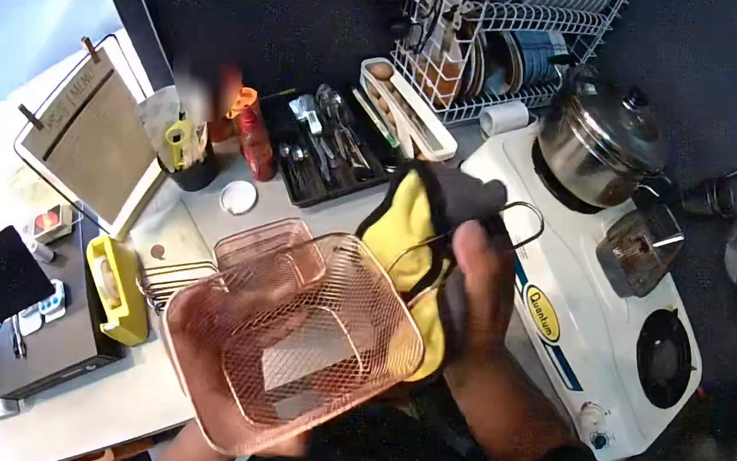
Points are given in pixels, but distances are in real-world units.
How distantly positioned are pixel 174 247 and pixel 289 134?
0.342m

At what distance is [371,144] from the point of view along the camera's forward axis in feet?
2.601

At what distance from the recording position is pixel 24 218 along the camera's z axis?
20.28 inches

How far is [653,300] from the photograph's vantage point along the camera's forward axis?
625 mm

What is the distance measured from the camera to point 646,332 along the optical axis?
0.590 metres

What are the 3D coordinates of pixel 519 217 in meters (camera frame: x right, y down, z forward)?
(0.295, -0.033, 0.677)

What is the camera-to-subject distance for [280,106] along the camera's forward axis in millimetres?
802

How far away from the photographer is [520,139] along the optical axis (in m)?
0.721

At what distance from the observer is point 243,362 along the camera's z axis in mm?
243

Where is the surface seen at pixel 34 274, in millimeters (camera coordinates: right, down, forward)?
(-555, 48, 420)

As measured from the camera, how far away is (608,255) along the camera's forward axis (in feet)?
1.984

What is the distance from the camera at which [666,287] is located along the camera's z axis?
63.2 cm

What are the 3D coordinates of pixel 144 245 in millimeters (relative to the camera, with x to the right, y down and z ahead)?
(-456, 17, 650)
